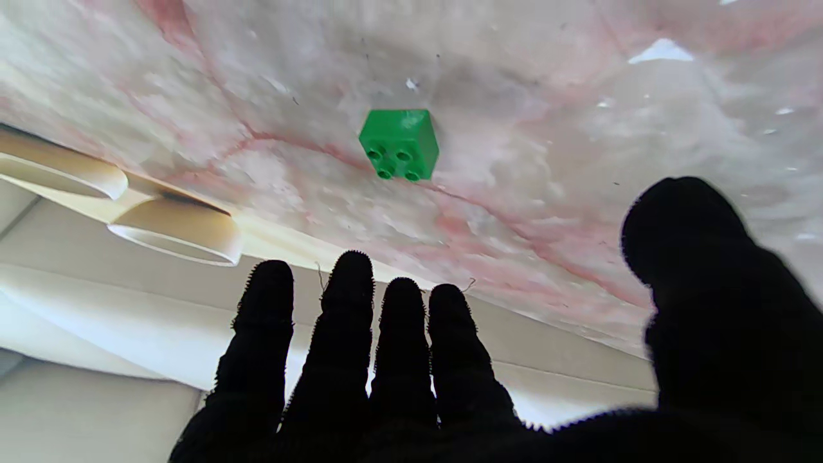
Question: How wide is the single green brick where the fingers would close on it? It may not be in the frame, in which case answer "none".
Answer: Around 40 mm

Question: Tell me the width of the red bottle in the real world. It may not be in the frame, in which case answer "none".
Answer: none

